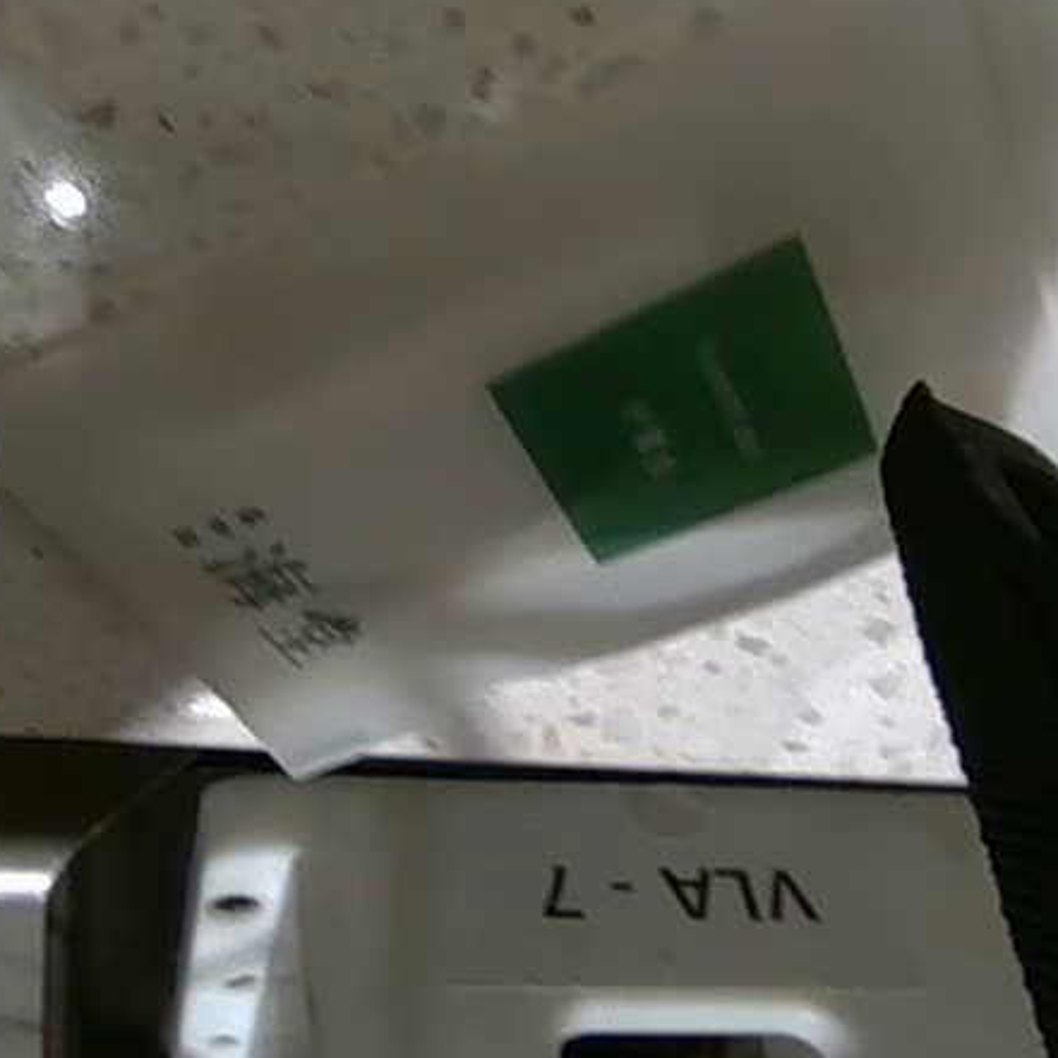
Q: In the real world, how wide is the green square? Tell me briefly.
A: The green square measures 2.8 centimeters across.
